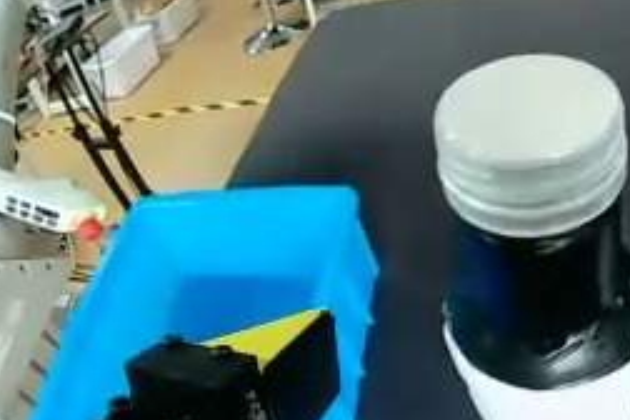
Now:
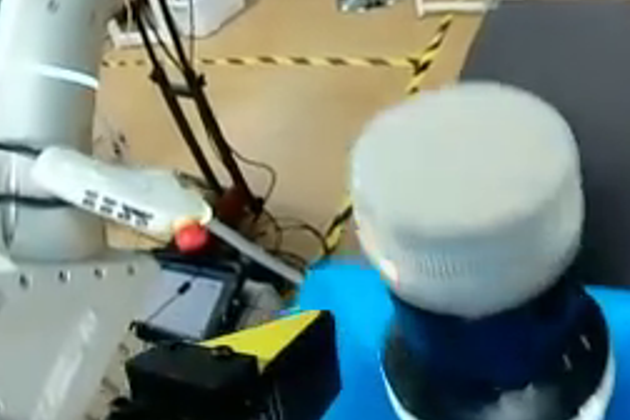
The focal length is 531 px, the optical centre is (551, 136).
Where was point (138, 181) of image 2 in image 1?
[47, 186]
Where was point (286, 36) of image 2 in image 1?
[199, 85]
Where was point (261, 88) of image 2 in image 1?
[179, 137]
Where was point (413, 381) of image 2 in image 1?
moved
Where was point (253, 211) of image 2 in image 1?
hidden
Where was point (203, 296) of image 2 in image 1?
hidden
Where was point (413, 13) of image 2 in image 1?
hidden
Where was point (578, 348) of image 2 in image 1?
moved
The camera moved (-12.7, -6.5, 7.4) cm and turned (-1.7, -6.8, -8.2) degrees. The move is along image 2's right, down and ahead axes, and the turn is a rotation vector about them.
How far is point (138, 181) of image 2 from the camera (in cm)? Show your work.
In image 1: (47, 186)
Lens distortion: too large to triangulate
Depth by eye ~ 31.7 cm
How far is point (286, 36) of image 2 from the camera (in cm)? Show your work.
In image 1: (199, 85)
Lens distortion: too large to triangulate
Depth by eye ~ 208.4 cm
